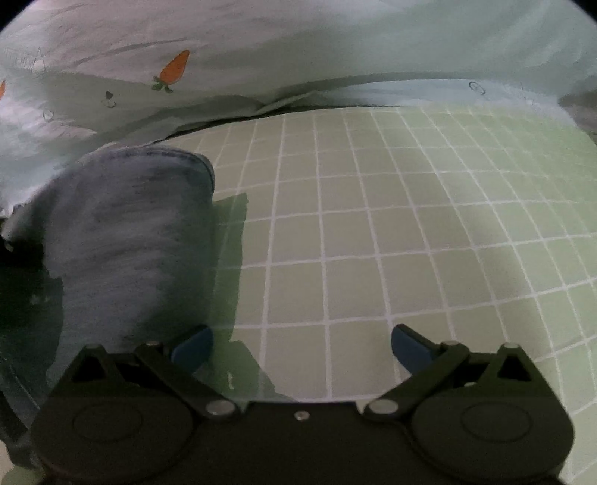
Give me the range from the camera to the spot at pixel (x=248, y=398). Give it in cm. 14.4 centimeters
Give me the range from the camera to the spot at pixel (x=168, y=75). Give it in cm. 28.1 centimeters
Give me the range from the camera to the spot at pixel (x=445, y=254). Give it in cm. 18.6 centimeters
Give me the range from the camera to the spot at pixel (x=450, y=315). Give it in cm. 15.9 centimeters
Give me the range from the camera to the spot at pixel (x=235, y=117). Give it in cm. 36.9 centimeters
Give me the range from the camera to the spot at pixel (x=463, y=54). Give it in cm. 27.8 centimeters
